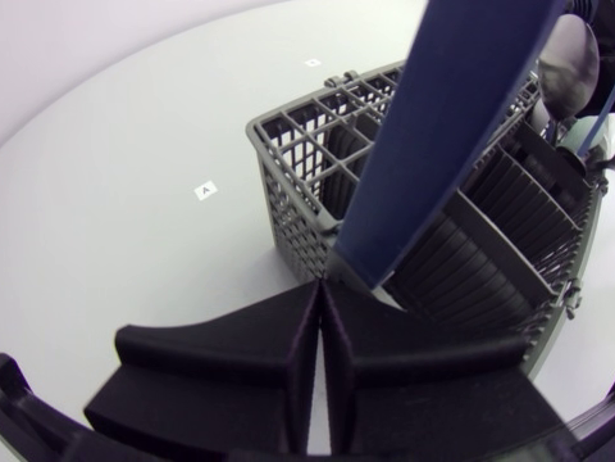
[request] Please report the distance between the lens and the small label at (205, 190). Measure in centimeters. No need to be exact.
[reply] 24 centimeters
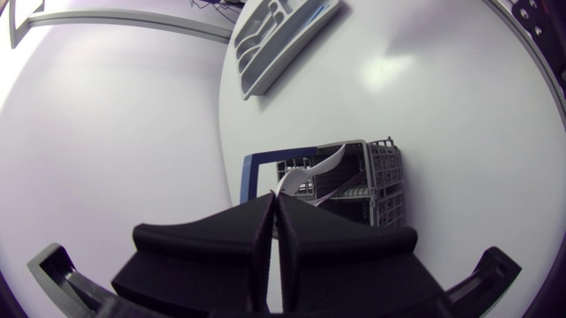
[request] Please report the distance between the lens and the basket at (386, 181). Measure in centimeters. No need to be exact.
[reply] 19 centimeters
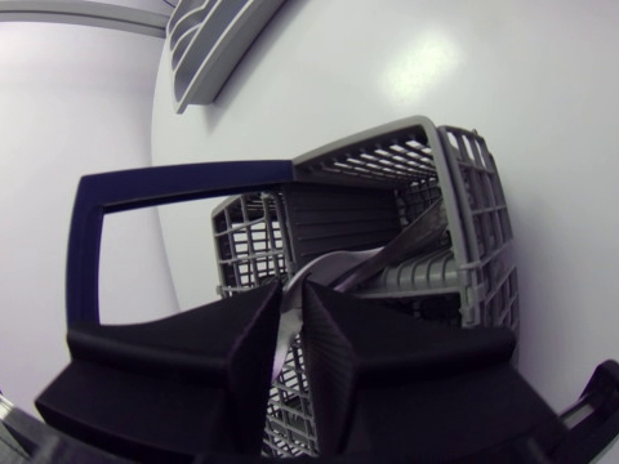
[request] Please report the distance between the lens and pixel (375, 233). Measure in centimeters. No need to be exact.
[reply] 18 centimeters
